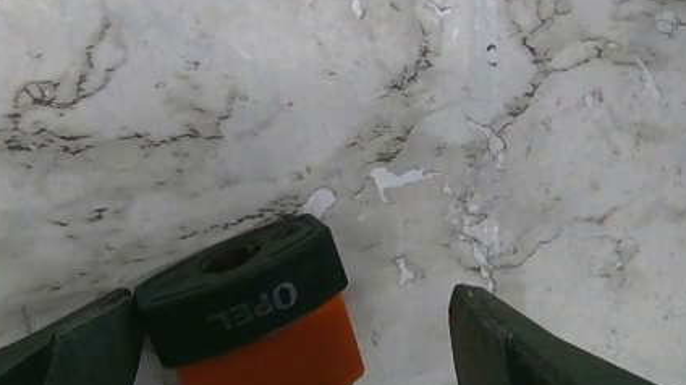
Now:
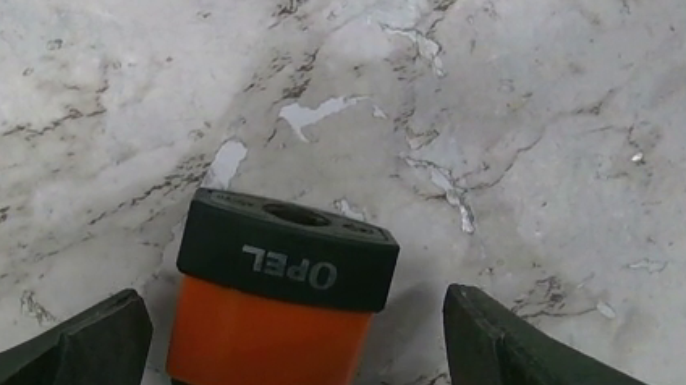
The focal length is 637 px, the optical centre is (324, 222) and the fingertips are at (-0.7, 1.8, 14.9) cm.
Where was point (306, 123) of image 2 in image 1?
[389, 186]
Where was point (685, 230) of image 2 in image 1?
[637, 327]
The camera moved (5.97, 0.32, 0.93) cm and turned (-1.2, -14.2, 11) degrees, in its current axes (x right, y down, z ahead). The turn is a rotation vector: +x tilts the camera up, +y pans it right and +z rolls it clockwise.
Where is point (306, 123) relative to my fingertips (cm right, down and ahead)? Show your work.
Same point in image 1: (389, 186)
Lens distortion: small
Without the rotation = (389, 186) rotated by (1.2, 14.2, -11) degrees = (545, 142)
Shift in x = 545 − 306 = 239 px
Pixels from centre = 545 − 324 = 221 px
Depth = (focal length × move right − pixels from centre × move ahead) / shift = (637 × 5.97 − 221 × 0.93) / 239 = (3802.89 − 205.53) / 239 = 3597.36 / 239 = 15.1 cm
Right of the camera = (x − centre x) × depth / focal length = (306 − 324) × 15.1 / 637 = -0.4 cm
Down from the camera = (y − centre y) × depth / focal length = (123 − 222) × 15.1 / 637 = -2.3 cm
From the fingertips = (right, down, depth) − fingertips = (-0.4, -2.3, 15.1) − (-0.7, 1.8, 14.9) = (0.3, -4.1, 0.2) cm
Would closing now pinch that exact spot? no
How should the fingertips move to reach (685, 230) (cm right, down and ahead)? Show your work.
Same point in image 1: (637, 327)
Lens distortion: small
Without the rotation = (637, 327) rotated by (1.2, 14.2, -11) degrees = (880, 242)
Shift in x = 880 − 685 = 195 px
Pixels from centre = 880 − 324 = 556 px
Depth = (focal length × move right − pixels from centre × move ahead) / shift = (637 × 5.97 − 556 × 0.93) / 195 = (3802.89 − 517.08) / 195 = 3285.81 / 195 = 16.9 cm
Right of the camera = (x − centre x) × depth / focal length = (685 − 324) × 16.9 / 637 = 9.6 cm
Down from the camera = (y − centre y) × depth / focal length = (230 − 222) × 16.9 / 637 = 0.2 cm
From the fingertips = (right, down, depth) − fingertips = (9.6, 0.2, 16.9) − (-0.7, 1.8, 14.9) = (10.3, -1.6, 2.0) cm
Would closing now pinch that exact spot? no
